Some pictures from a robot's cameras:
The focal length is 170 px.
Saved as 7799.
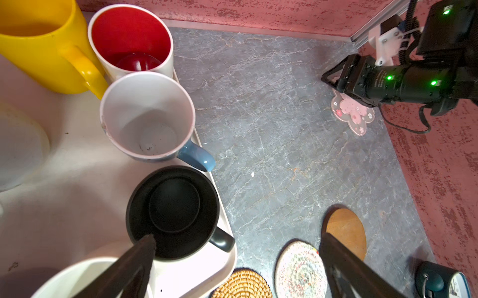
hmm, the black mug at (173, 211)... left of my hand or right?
I'd say left.
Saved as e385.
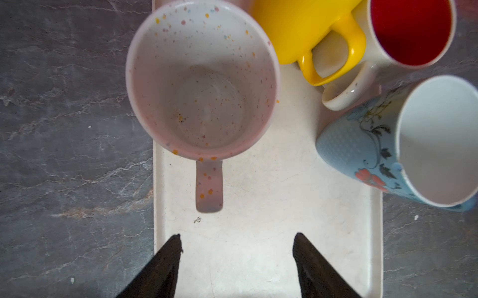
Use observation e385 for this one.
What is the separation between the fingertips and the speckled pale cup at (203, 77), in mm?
I estimate 154 millimetres.
